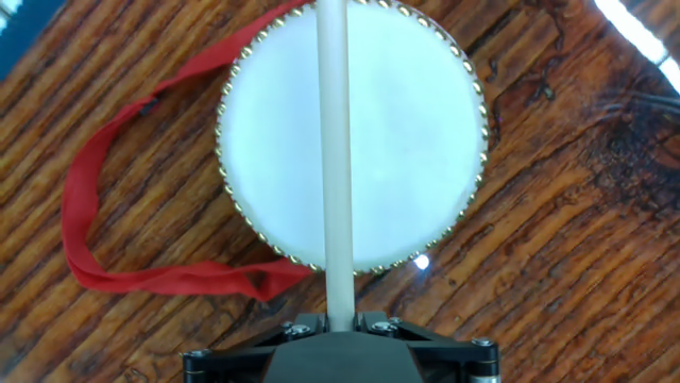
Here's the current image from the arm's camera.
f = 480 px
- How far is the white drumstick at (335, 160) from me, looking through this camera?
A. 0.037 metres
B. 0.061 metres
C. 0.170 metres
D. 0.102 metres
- C
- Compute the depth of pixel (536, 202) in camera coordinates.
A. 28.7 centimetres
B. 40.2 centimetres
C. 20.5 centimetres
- B
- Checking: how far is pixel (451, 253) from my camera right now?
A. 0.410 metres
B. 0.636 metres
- A
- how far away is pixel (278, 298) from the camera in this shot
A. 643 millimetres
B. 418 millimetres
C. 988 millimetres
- B
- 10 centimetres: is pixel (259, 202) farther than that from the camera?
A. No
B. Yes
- B
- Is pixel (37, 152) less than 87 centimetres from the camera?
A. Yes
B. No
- A
